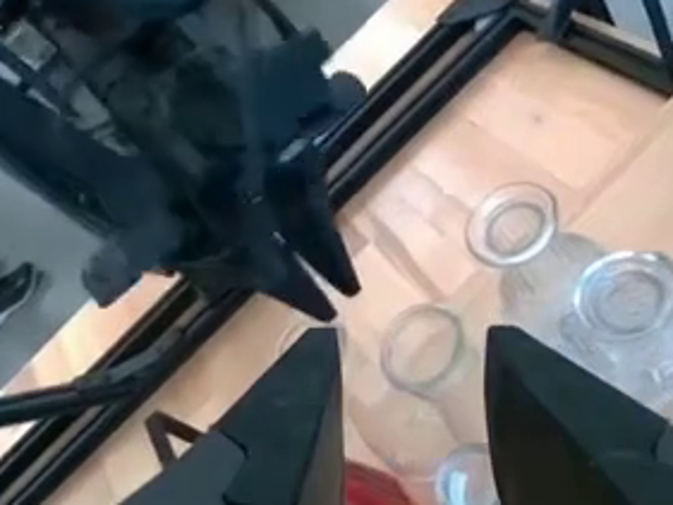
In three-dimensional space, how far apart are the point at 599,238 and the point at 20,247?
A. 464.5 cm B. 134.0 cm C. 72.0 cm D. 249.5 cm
D. 249.5 cm
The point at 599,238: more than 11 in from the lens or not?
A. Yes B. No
A. Yes
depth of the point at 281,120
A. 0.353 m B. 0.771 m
A. 0.353 m
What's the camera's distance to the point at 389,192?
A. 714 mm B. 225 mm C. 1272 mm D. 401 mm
A. 714 mm
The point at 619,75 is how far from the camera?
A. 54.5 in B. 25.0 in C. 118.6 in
B. 25.0 in
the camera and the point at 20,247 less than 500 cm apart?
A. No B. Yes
B. Yes
